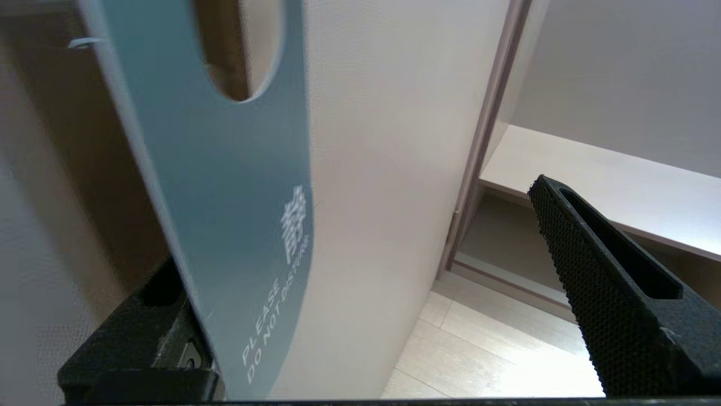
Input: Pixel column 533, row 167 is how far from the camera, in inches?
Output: 46.7
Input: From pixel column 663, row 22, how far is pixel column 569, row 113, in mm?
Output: 356
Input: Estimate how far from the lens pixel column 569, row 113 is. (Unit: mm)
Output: 1364
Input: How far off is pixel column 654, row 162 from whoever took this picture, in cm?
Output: 127.9
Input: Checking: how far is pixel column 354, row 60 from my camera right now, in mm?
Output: 279
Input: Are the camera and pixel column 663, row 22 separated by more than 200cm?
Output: nope
